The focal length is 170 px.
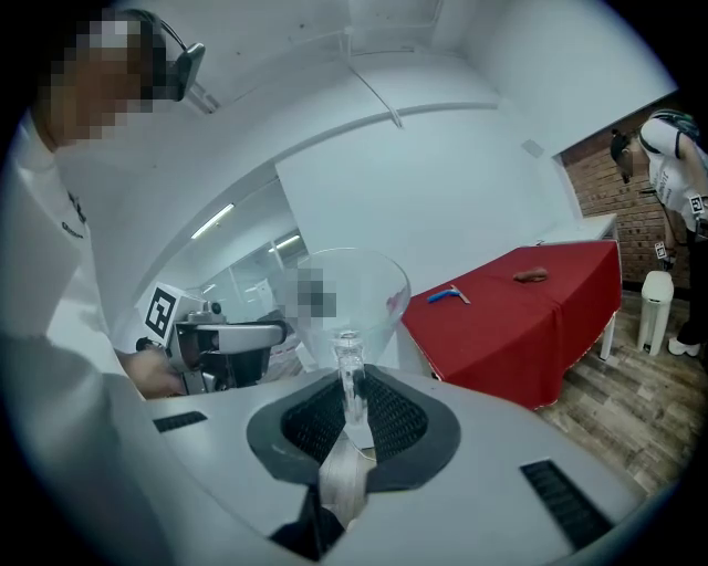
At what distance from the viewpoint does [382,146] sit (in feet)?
3.440

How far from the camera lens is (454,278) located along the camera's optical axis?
1.114 meters

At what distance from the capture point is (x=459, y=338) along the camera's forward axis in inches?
18.85

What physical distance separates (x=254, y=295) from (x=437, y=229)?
130.35 inches

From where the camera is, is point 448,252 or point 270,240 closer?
point 448,252

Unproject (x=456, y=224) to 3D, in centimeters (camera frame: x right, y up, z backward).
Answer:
(70.3, 43.3, -107.8)

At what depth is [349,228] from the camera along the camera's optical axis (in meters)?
1.120

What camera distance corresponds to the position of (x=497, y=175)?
101.5 cm

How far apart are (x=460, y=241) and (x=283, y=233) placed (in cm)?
271.0

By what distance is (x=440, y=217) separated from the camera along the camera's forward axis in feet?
3.543

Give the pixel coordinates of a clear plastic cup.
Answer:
(349, 296)

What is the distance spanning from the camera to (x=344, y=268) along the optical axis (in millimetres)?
136

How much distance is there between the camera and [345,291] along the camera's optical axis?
0.138 m

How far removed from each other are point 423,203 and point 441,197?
16.1cm

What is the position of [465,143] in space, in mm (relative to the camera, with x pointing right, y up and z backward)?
(881, 1180, -1004)

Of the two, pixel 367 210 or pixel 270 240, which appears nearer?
pixel 367 210

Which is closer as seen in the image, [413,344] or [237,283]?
[413,344]

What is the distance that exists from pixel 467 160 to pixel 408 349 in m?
1.582
